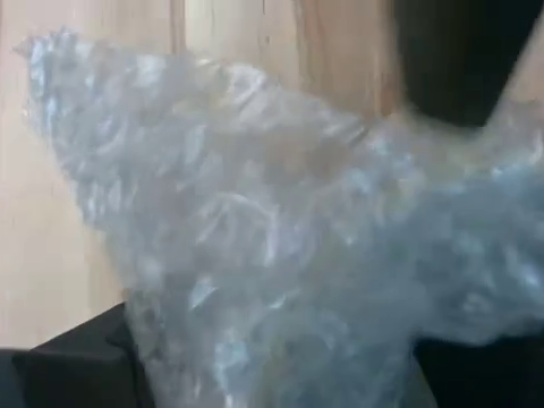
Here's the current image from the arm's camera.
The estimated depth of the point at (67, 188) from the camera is 15.5 centimeters.
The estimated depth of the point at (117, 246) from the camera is 15.5 centimeters.
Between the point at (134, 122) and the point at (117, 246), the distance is 5.3 centimeters.
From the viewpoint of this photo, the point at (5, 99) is 15.4 centimeters away.
